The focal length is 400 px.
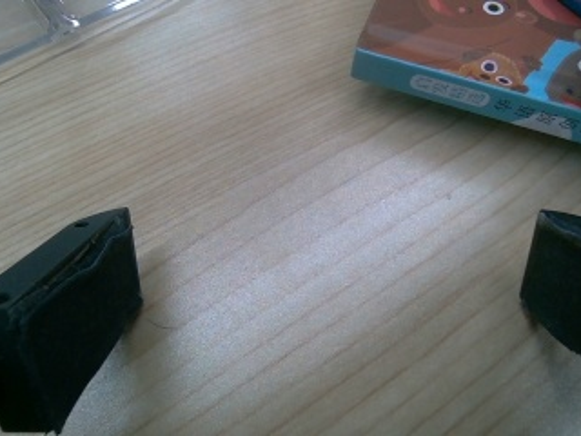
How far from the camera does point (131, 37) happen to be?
13.2 centimetres

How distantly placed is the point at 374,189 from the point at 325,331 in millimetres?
40

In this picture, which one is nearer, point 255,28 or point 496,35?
point 496,35

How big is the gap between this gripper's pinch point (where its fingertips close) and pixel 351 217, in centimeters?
1.0

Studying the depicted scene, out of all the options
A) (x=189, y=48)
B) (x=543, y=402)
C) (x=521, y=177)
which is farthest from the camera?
(x=189, y=48)

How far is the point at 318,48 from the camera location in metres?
0.13

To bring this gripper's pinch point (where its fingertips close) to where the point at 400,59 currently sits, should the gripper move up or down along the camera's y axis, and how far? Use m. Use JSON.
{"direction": "up", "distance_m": 0.042}

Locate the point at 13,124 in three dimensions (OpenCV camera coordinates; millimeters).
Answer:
(-83, -28, 117)

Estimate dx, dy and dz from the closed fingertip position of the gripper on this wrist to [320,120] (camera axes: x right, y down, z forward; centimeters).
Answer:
(0.0, -3.1, 0.6)

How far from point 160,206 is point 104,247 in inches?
1.36

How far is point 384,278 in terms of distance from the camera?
97 mm

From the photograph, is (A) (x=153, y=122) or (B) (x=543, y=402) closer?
(B) (x=543, y=402)

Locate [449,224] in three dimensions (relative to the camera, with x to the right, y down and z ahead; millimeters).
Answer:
(42, 2, 103)

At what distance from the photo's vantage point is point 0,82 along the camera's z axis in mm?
124

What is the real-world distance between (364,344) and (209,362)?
35 millimetres

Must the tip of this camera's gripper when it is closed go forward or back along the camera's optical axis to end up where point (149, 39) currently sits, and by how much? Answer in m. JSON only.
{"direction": "forward", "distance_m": 0.020}

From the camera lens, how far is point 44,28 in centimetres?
13.4

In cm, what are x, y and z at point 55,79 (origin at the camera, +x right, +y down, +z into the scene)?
(-7.5, -4.4, 12.5)

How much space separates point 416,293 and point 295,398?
0.124 ft

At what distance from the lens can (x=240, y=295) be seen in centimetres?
9.6

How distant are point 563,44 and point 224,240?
10.2 cm

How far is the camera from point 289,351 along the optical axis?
9.0cm

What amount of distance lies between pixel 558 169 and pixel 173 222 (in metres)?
0.11

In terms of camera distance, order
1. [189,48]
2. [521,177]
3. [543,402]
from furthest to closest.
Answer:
1. [189,48]
2. [521,177]
3. [543,402]

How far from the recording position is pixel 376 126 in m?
0.12

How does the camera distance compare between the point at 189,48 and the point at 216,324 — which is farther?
the point at 189,48

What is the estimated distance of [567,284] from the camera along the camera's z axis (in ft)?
0.24
